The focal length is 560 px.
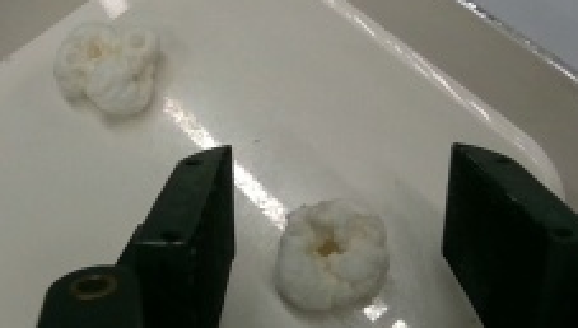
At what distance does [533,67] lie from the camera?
118 millimetres

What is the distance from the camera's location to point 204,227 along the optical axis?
0.077m

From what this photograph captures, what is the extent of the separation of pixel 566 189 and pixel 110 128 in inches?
4.22

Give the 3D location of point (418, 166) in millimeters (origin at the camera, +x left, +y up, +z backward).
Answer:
(-29, -1, -126)

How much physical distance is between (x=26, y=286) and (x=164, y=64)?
0.063 metres

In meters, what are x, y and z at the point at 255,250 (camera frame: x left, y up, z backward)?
(0.007, -0.019, -0.121)

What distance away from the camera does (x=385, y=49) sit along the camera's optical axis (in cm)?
14.1

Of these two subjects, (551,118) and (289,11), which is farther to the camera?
(289,11)

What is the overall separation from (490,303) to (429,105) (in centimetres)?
6.2

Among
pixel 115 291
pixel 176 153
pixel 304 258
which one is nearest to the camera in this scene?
pixel 115 291

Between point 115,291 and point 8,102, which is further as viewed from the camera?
point 8,102

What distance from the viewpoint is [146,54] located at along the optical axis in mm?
136

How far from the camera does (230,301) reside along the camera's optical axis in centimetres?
11.6

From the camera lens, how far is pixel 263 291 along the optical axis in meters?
0.116

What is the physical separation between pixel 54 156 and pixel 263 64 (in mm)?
57

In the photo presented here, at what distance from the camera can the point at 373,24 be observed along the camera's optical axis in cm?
14.4

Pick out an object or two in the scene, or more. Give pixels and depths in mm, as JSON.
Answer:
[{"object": "tray", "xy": [543, 64], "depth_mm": 116}, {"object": "puff", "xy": [332, 255], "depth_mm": 108}]

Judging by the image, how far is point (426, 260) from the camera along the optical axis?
11.6cm
